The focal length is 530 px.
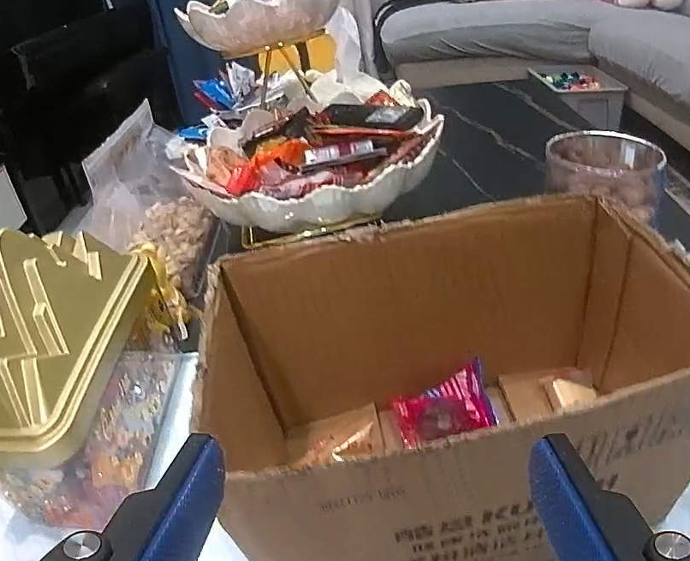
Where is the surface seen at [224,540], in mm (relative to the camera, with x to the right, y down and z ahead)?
(-80, 166, 304)

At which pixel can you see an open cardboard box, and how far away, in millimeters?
[469,494], 188 millimeters

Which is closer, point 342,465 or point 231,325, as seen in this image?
point 342,465

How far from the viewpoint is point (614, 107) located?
1505 mm

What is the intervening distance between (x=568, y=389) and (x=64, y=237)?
1.279ft

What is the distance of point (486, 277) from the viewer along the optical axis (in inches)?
12.13

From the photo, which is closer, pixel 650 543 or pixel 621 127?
pixel 650 543

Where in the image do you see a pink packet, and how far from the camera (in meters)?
(441, 410), 0.323 meters

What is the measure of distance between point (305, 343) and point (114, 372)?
13.9 centimetres

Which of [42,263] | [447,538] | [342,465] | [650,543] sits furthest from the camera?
[42,263]

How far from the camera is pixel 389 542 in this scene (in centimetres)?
20.4

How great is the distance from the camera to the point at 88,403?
0.979 feet

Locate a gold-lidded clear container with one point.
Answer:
[41, 340]

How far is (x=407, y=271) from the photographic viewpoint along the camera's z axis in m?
0.30

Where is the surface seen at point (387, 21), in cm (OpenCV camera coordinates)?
(15.2, -100.3, 186.4)

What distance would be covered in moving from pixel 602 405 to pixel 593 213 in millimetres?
160

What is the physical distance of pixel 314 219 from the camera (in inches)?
18.22

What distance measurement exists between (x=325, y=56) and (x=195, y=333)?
2.747 feet

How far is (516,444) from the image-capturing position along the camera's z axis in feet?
0.56

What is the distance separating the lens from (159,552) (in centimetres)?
7.7
